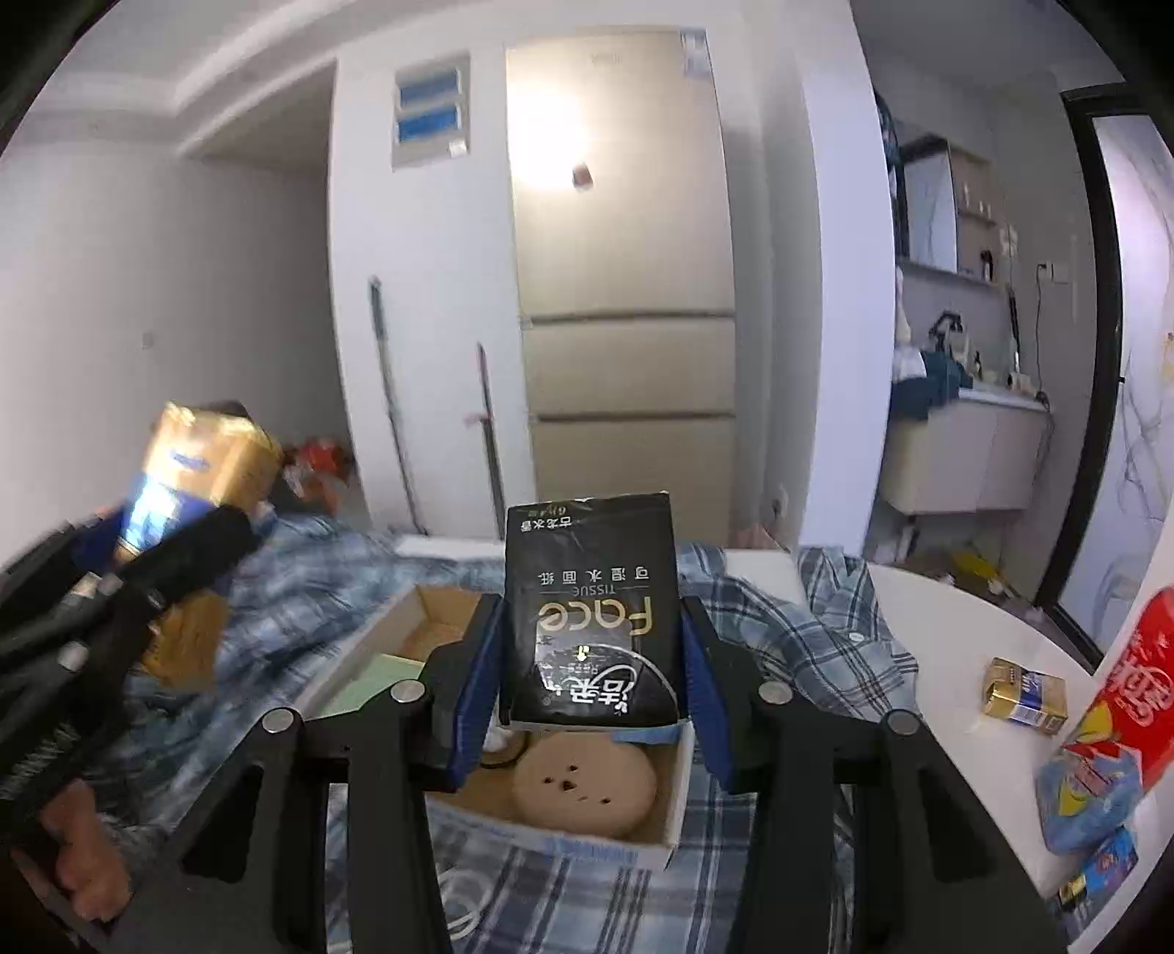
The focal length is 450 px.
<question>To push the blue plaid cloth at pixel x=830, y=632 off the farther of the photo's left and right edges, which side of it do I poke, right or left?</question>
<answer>right</answer>
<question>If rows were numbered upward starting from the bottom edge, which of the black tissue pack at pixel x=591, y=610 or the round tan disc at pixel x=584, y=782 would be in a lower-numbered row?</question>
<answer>the round tan disc</answer>
